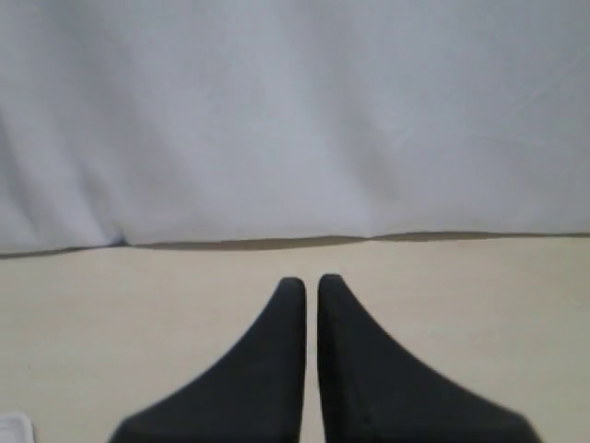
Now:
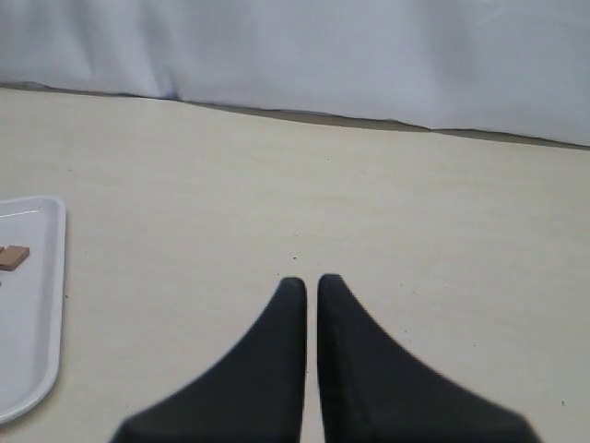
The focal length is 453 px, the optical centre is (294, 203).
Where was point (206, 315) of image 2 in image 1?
out of view
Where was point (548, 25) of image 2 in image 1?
[450, 145]
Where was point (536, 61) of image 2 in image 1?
[447, 174]
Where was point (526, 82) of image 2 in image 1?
[443, 191]
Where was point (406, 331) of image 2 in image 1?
out of view
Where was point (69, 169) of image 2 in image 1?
[24, 363]
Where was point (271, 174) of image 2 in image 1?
[224, 326]
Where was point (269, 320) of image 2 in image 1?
on the gripper
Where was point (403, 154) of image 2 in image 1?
[346, 273]
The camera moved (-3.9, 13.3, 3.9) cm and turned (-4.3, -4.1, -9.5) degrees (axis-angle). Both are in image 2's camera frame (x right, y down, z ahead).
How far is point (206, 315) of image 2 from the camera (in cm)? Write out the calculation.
Match in image 1: out of view, so can't triangulate
Depth: about 35.3 cm
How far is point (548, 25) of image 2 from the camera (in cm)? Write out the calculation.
Match in image 1: (450, 145)
Lens distortion: small
Without the rotation = (450, 145) rotated by (4.3, 4.1, 9.5) degrees = (500, 139)
Parallax in y = 139 - 25 = 114 px
Pixels from centre = 139 - 203 = -64 px
Depth = (focal length * move down - pixels from centre * move ahead) / parallax = (453 * 13.3 - (-64) * 3.9) / 114 = (6024.9 - (-249.6)) / 114 = 6274.5 / 114 = 55.0 cm
